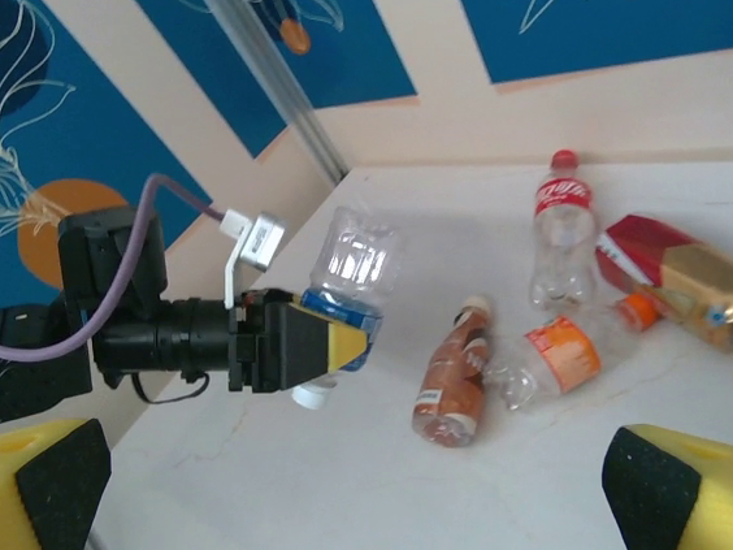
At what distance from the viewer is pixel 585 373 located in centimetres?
44.2

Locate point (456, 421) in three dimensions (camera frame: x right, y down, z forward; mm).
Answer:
(77, 125, 441)

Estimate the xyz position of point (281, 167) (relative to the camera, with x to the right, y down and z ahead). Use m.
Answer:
(-0.158, -0.200, 0.938)

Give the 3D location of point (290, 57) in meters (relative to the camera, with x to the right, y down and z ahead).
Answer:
(-0.128, -0.367, 0.848)

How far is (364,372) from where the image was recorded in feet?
1.972

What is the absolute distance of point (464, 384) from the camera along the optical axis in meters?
0.463

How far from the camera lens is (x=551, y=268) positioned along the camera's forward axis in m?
0.509

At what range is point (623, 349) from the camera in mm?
457

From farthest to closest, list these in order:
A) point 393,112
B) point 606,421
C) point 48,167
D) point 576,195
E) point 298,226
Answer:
point 298,226 > point 393,112 > point 48,167 > point 576,195 > point 606,421

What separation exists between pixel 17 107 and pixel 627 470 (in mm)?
782

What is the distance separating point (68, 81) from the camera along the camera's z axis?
0.673 meters

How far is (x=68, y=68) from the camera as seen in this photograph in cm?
67.1

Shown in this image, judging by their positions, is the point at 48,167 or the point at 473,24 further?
the point at 48,167

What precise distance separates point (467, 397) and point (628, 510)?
0.376 m

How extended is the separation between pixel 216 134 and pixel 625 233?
0.640 meters

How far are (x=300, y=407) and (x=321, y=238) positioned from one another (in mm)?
327

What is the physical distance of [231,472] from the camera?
59.0 cm

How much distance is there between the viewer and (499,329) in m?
0.550

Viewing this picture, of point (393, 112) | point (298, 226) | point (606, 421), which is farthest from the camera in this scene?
point (298, 226)

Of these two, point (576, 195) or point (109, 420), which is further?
point (109, 420)

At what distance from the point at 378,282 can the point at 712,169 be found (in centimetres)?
42.3

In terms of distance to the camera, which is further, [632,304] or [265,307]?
[632,304]

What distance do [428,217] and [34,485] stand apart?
70.0cm
